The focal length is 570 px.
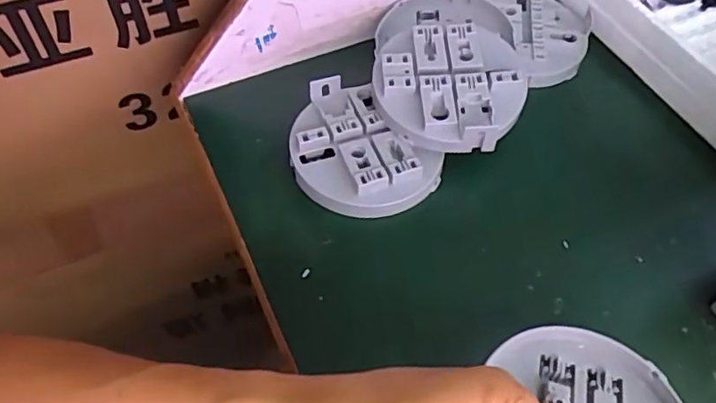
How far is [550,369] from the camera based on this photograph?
0.31m

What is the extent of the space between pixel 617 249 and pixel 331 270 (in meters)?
0.18

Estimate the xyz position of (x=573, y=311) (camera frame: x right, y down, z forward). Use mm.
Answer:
(125, 63, 339)

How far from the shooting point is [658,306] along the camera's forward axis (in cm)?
34.0

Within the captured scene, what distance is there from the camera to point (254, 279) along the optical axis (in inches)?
13.32

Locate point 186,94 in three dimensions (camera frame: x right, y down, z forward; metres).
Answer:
(-0.128, -0.080, 0.419)

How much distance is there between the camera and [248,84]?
1.421ft

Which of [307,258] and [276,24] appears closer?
[307,258]

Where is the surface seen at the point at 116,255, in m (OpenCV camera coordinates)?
(-0.290, 0.063, 0.698)

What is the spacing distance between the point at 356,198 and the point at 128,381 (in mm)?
163

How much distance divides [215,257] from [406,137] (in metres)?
0.49

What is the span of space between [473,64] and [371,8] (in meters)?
0.10

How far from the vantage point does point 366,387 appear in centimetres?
23.0

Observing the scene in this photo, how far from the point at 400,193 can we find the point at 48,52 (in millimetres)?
291

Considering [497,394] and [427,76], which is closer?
[497,394]

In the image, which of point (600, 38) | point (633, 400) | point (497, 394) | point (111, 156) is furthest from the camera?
point (111, 156)

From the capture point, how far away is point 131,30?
0.44 metres

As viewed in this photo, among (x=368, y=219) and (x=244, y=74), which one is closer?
(x=368, y=219)

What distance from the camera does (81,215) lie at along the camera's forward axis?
1.900ft

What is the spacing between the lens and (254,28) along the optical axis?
0.40 m

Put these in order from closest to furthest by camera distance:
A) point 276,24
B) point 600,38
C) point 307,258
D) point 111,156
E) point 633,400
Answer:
point 633,400
point 307,258
point 276,24
point 600,38
point 111,156

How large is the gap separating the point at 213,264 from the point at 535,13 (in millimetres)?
539

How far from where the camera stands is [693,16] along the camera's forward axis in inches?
17.07
